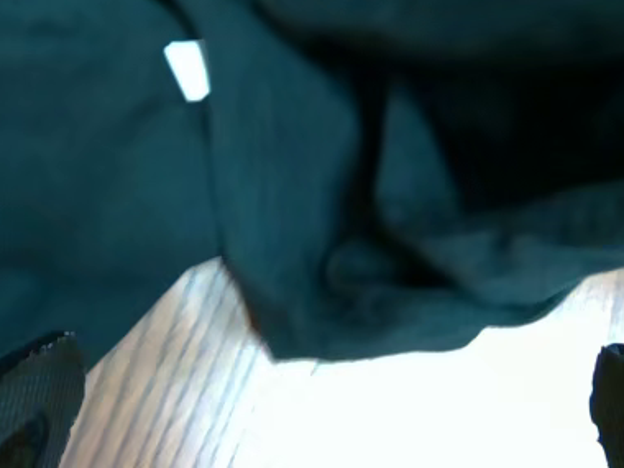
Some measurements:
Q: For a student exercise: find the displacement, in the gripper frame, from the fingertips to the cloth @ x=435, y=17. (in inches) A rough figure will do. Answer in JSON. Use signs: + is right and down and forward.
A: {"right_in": 1, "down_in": -2, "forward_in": 3}
